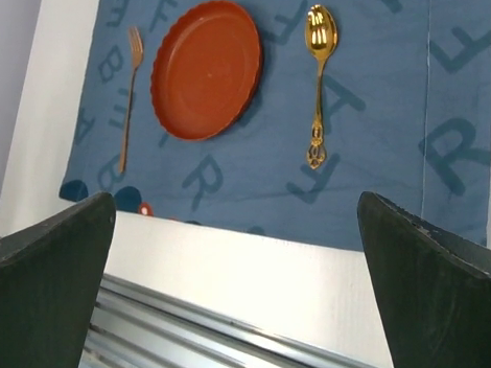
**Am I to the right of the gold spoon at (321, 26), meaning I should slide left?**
No.

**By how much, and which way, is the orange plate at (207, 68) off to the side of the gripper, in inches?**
1.7 left

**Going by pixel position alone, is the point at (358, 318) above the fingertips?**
No.

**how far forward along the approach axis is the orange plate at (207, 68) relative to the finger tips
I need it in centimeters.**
31.9

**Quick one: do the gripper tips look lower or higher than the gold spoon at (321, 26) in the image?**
Lower.

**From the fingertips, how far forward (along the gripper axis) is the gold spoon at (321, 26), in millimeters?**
273

